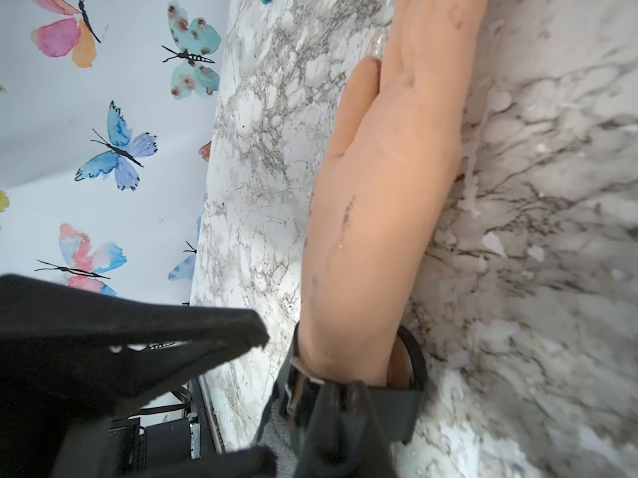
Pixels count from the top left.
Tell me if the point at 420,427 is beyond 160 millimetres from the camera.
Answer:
No.
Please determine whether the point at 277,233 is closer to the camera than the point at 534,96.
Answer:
No.
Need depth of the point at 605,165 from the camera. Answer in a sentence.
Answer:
The photo places the point at 605,165 at a depth of 76 millimetres.
